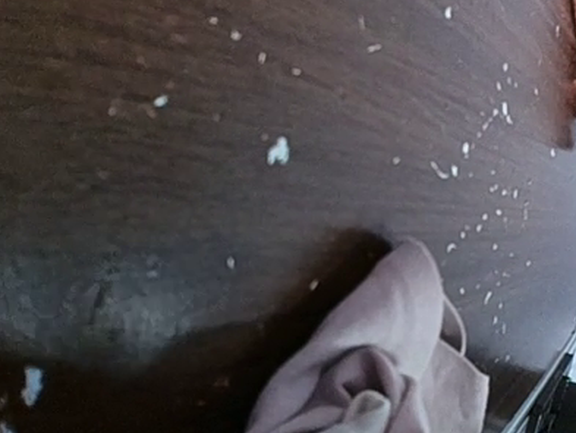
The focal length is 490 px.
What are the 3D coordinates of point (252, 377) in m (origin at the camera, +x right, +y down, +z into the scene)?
(-0.007, 0.028, 0.083)

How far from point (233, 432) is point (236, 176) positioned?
44 millimetres

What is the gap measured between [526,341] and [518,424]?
0.10m

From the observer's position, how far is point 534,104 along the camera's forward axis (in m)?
0.20

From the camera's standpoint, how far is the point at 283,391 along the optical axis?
7.9 cm

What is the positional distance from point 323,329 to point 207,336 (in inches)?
0.89

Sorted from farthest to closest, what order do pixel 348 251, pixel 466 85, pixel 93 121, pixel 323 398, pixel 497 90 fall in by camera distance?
pixel 497 90 > pixel 466 85 > pixel 348 251 > pixel 323 398 > pixel 93 121

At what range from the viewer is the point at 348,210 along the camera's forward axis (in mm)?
98

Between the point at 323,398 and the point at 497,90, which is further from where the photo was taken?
the point at 497,90

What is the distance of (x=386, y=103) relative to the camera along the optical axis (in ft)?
0.34

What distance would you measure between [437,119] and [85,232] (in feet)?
0.32

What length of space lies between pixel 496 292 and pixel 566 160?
149 millimetres

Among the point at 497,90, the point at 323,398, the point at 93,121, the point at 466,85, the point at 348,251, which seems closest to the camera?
the point at 93,121

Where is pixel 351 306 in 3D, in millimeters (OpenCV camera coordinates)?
(12, 16, 89)

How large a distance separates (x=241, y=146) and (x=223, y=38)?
16mm

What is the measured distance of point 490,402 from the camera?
229 mm

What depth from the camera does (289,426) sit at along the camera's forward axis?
0.236 ft

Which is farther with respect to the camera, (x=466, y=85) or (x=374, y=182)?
(x=466, y=85)

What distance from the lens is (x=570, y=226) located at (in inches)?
13.77

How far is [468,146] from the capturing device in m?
0.14

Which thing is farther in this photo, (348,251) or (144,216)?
(348,251)

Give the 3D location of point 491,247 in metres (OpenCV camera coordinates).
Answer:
(0.079, 0.011, 0.179)

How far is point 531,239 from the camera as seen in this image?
0.23 m
